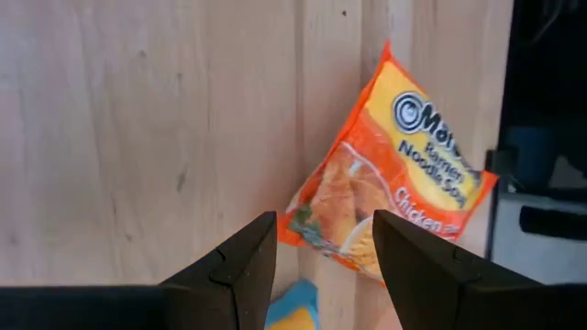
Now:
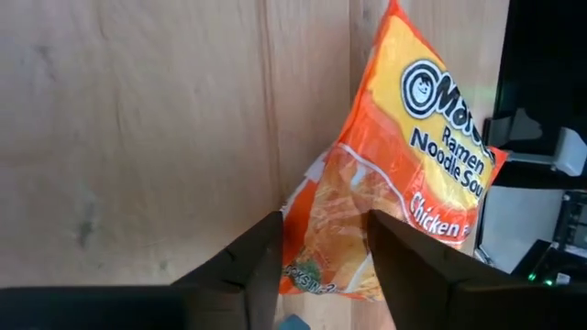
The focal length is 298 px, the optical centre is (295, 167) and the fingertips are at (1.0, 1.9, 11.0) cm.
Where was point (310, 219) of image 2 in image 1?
[318, 192]
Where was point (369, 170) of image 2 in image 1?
[363, 163]
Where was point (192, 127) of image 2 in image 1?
[248, 125]
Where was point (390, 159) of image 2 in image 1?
[380, 159]
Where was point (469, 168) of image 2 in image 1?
[450, 176]
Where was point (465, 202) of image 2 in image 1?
[446, 204]
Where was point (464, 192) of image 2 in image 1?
[446, 195]
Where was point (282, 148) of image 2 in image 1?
[306, 143]
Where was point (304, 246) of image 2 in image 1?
[311, 211]
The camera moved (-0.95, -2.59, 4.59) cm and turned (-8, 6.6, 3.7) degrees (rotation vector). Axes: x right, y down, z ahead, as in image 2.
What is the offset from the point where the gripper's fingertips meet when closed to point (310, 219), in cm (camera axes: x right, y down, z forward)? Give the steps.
Same point in image 1: (318, 192)
Lens distortion: small
With the camera's turn undone = (318, 192) rotated by (8, -6.6, -3.7) degrees = (284, 150)
Parallax in y = 150 - 219 = -69 px
Pixels from centre = 150 - 167 = -17 px
Depth = (focal length * move down - pixels from centre * move ahead) / parallax = (298 * (-2.59) - (-17) * 4.59) / (-69) = (-771.82 - (-78.03)) / (-69) = -693.79 / (-69) = 10.1 cm
Right of the camera = (x - centre x) * depth / focal length = (310 - 295) * 10.1 / 298 = 0.5 cm
Down from the camera = (y - centre y) * depth / focal length = (219 - 167) * 10.1 / 298 = 1.8 cm
From the fingertips = (right, down, depth) - fingertips = (0.5, 1.8, 10.1) - (1.0, 1.9, 11.0) = (-0.5, -0.1, -0.9) cm
Between the fingers? yes
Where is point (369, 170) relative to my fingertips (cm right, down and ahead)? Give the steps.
Same point in image 1: (363, 163)
Lens distortion: small
With the camera's turn undone = (363, 163) rotated by (8, -6.6, -3.7) degrees = (327, 118)
Parallax in y = 118 - 170 = -52 px
Pixels from centre = 118 - 167 = -49 px
Depth = (focal length * move down - pixels from centre * move ahead) / parallax = (298 * (-2.59) - (-49) * 4.59) / (-52) = (-771.82 - (-224.91)) / (-52) = -546.91 / (-52) = 10.5 cm
Right of the camera = (x - centre x) * depth / focal length = (369 - 295) * 10.5 / 298 = 2.6 cm
Down from the camera = (y - centre y) * depth / focal length = (170 - 167) * 10.5 / 298 = 0.1 cm
From the fingertips = (right, down, depth) - fingertips = (2.6, 0.1, 10.5) - (1.0, 1.9, 11.0) = (1.6, -1.8, -0.5) cm
Between the fingers? no
